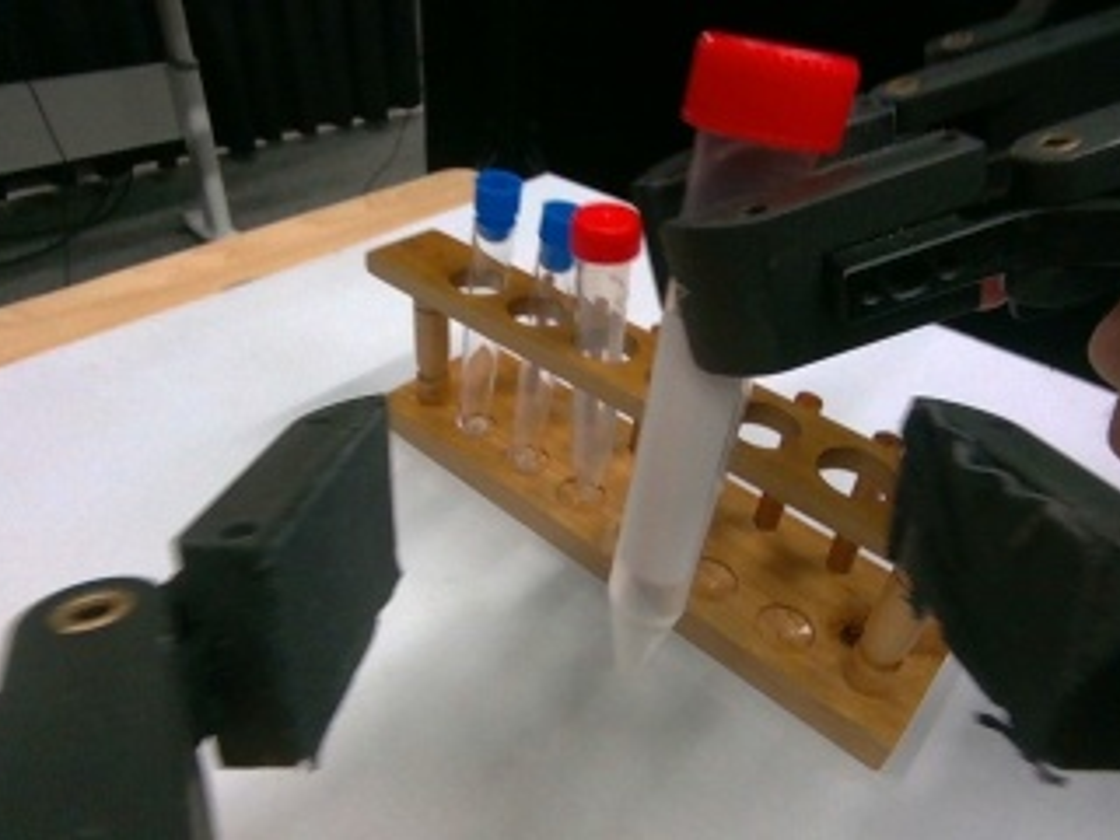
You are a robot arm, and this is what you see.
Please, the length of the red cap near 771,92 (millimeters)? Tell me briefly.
Taking its longest dimension, the red cap near 771,92 measures about 20 mm.

